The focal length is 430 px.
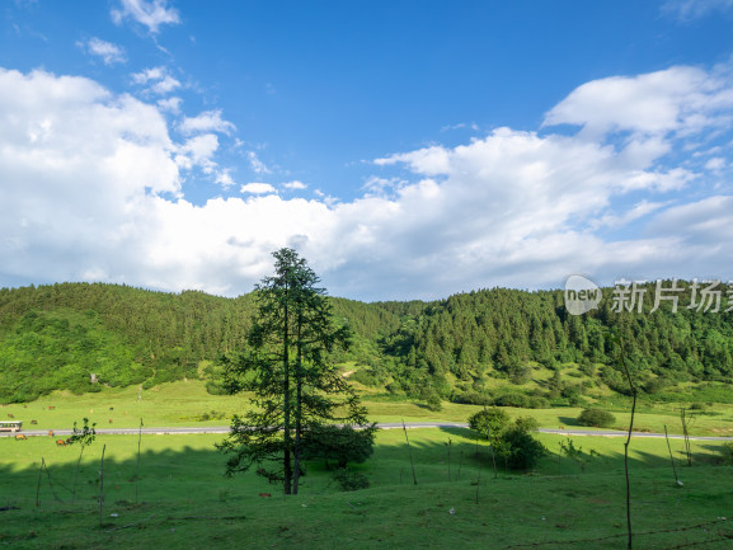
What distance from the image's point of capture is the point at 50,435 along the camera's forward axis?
49.9 meters

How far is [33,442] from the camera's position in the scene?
4379cm

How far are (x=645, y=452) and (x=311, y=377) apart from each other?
45.9 metres

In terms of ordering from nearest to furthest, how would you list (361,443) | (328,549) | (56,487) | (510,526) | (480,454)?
(328,549) → (510,526) → (56,487) → (361,443) → (480,454)

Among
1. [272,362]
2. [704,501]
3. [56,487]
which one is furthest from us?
[56,487]

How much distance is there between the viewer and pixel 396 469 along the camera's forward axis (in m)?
39.6

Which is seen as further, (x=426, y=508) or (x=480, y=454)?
(x=480, y=454)

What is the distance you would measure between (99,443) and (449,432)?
45.5 metres

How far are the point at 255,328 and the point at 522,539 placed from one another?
1616cm

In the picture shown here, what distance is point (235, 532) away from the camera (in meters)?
12.0

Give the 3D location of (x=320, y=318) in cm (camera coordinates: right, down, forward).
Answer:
(-273, 267, 2408)

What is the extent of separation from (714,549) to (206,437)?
51089 mm

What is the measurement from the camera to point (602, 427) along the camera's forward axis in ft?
246

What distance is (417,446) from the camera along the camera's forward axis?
53853 mm

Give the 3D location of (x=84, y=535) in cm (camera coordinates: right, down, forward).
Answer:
(-831, 773, 1155)

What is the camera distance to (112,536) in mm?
11536

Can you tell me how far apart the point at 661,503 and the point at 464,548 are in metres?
10.6

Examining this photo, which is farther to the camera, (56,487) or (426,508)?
(56,487)

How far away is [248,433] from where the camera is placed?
76.7 ft

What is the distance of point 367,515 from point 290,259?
13.9m

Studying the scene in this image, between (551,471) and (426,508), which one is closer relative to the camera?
(426,508)

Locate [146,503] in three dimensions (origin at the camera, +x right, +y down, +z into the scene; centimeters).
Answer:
(-937, 982, 1693)

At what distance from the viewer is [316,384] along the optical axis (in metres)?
23.4
